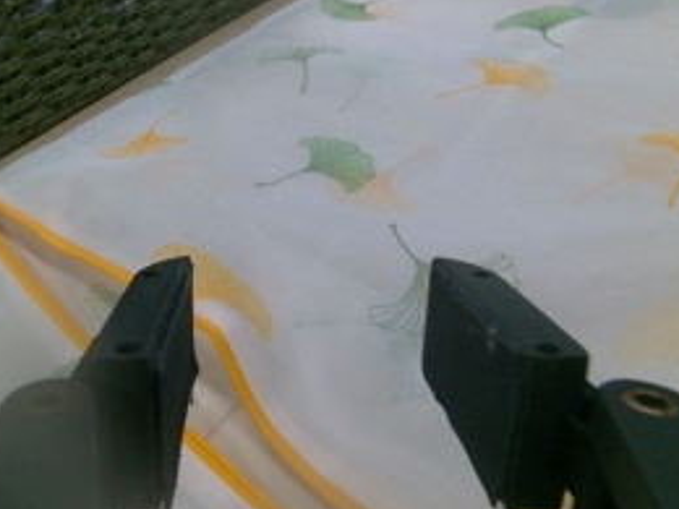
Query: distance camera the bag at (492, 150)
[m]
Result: 0.288 metres.
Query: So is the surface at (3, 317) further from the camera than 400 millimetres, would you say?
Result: no
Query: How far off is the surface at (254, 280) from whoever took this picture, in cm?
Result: 23.3 centimetres from the camera.
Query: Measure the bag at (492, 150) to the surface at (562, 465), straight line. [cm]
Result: The distance is about 23.3 centimetres.
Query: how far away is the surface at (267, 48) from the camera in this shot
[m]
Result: About 0.392 metres.
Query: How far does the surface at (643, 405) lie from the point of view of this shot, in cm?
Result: 6.8 centimetres or so.
